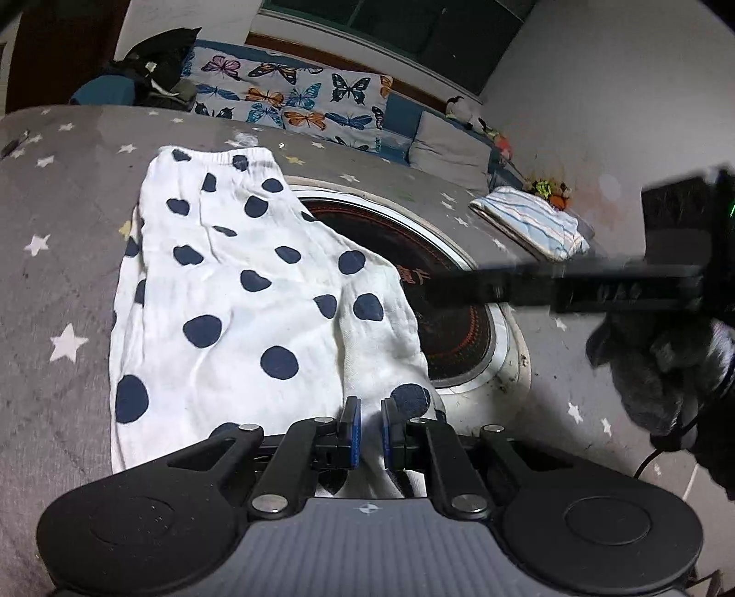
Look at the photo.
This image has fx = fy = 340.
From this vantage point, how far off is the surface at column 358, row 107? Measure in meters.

1.515

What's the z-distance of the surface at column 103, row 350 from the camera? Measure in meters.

0.125

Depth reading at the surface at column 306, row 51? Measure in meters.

1.529

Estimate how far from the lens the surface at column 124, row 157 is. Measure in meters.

0.236

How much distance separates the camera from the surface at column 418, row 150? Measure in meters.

1.784

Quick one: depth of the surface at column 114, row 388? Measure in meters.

0.115

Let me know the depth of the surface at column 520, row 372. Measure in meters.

0.259

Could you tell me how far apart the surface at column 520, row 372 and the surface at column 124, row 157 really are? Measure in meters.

0.412

